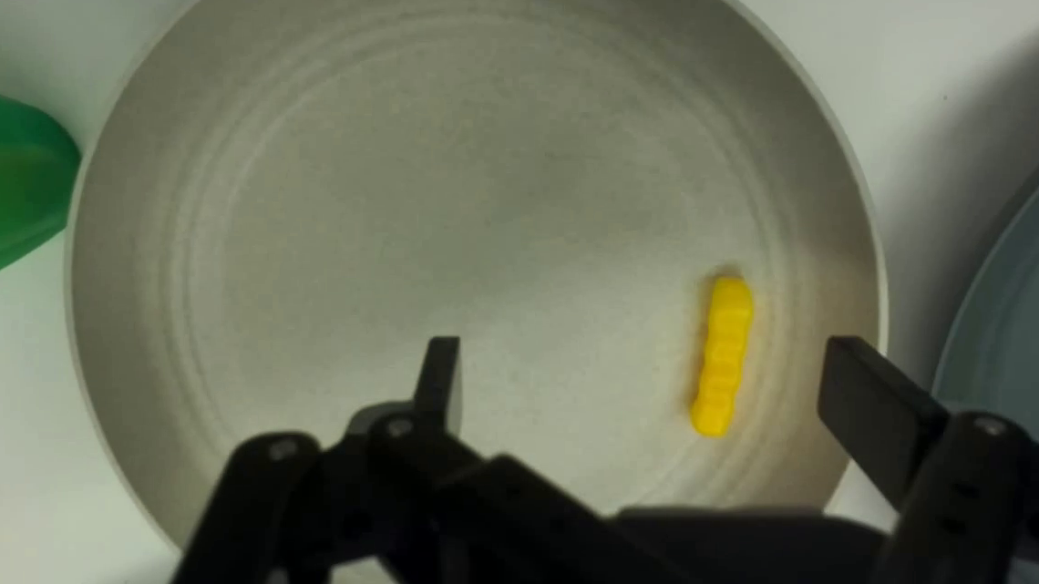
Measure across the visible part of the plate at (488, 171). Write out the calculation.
True size ≈ 24.5 cm
Edges: (71, 255), (866, 206)
Size in pixels = √((866 - 71)² + (255 - 206)²) = 797 px
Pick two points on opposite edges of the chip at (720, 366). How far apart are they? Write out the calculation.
True size ≈ 5.3 cm
Edges: (709, 435), (736, 277)
Size in pixels = √((736 - 709)² + (435 - 277)²) = 160 px
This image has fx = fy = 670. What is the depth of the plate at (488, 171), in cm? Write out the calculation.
Distance from the camera = focal length × true size / size in pixels = 670 × 24.5 / 797 = 20.6 cm
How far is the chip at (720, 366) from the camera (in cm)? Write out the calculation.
Distance from the camera = focal length × true size / size in pixels = 670 × 5.3 / 160 = 22.2 cm
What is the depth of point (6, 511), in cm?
27.8
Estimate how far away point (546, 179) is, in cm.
22.0
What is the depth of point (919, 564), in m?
0.076
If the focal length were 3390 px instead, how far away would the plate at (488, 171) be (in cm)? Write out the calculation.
Distance from the camera = focal length × true size / size in pixels = 3390 × 24.5 / 797 = 104.2 cm
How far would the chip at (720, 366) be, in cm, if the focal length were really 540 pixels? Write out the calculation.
Distance from the camera = focal length × true size / size in pixels = 540 × 5.3 / 160 = 17.9 cm
